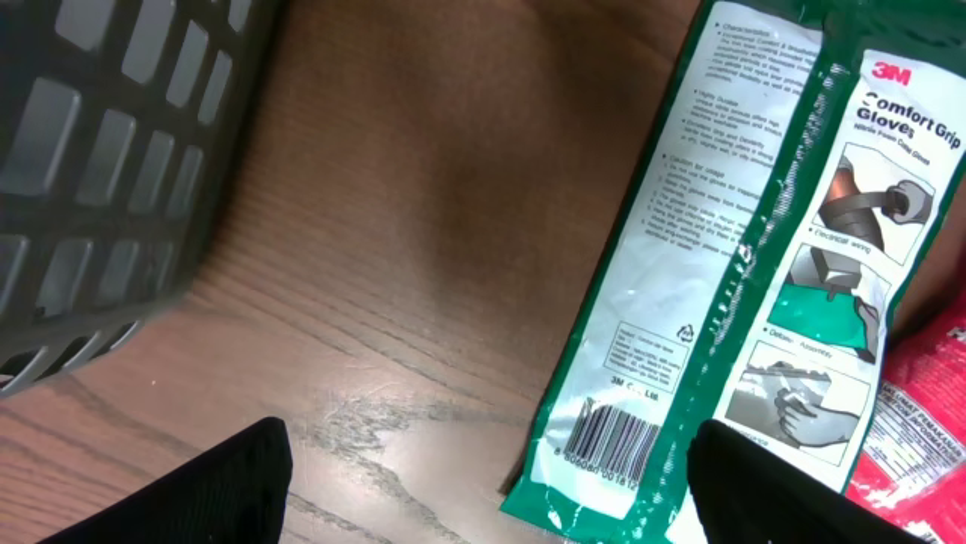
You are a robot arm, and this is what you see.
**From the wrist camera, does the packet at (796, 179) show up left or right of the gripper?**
Should be right.

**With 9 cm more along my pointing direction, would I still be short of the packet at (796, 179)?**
Yep.

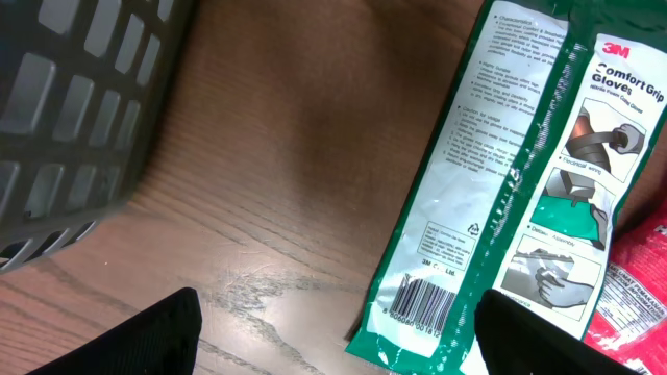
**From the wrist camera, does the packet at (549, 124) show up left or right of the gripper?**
Should be right.

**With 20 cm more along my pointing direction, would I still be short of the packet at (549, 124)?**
Nope.

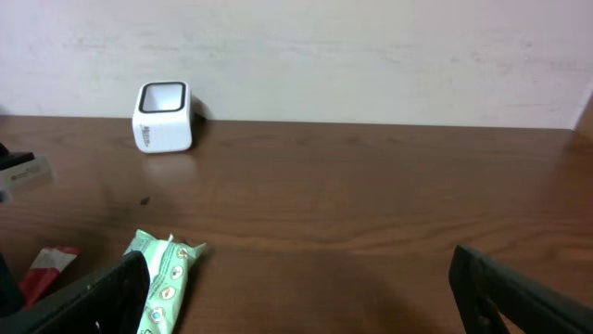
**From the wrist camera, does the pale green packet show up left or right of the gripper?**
Should be left.

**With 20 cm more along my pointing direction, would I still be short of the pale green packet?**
Nope.

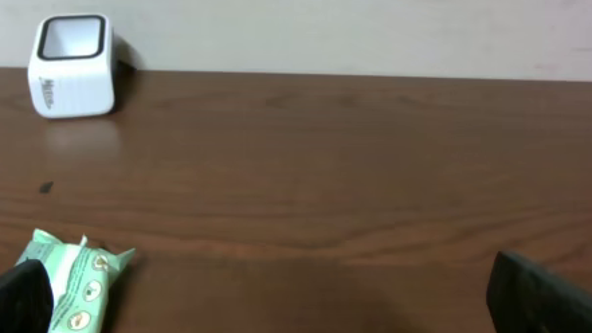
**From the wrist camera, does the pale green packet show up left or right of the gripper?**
Should be left.

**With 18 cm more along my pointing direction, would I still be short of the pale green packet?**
Nope.

